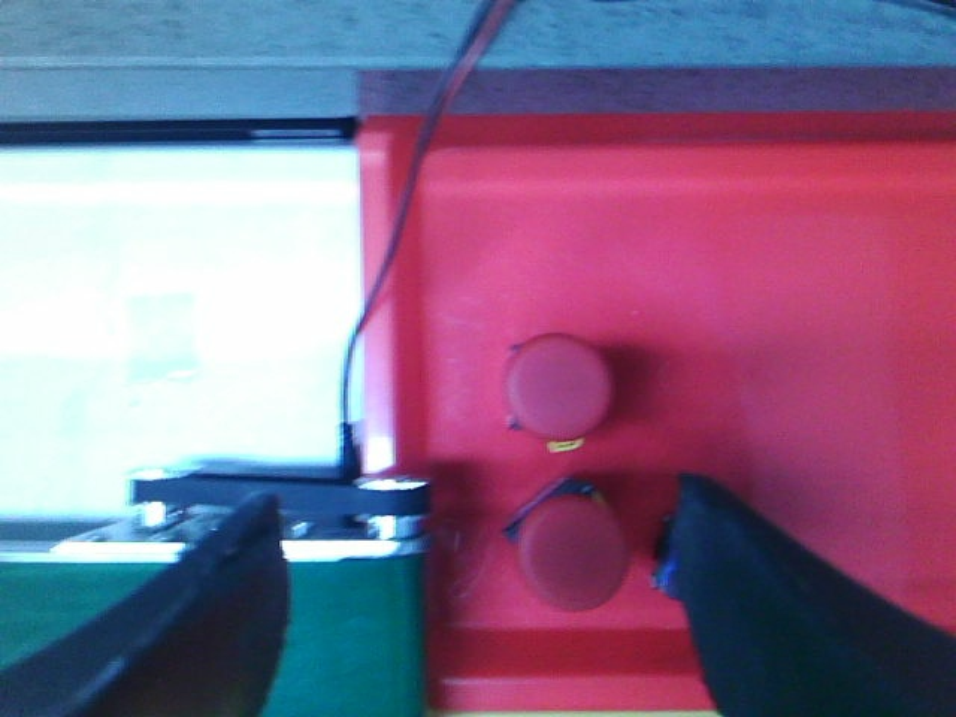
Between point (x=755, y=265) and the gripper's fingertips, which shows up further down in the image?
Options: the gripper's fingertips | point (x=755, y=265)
the gripper's fingertips
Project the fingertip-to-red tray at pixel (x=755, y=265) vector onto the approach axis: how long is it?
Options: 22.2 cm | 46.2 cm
22.2 cm
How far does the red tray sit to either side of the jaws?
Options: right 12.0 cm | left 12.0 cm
right 12.0 cm
